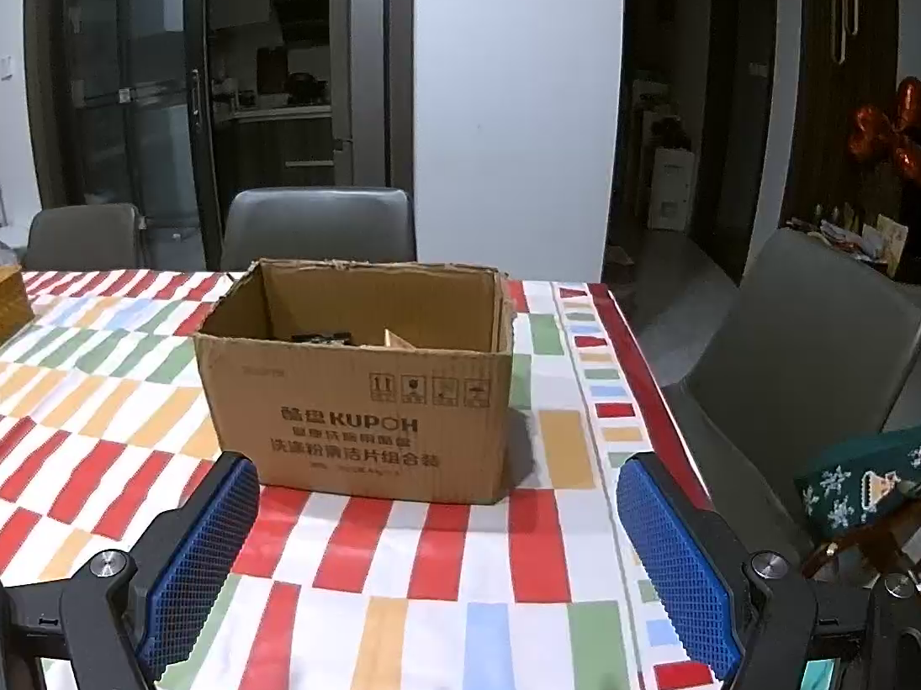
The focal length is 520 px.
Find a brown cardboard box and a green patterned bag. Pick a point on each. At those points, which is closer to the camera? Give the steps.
Brown cardboard box: pixel (377, 420), depth: about 36.7 cm
Green patterned bag: pixel (858, 481), depth: about 43.4 cm
Compare the depths: 36.7 < 43.4
Answer: brown cardboard box
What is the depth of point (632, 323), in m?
2.249
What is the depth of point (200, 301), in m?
0.748
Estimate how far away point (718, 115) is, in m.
2.915
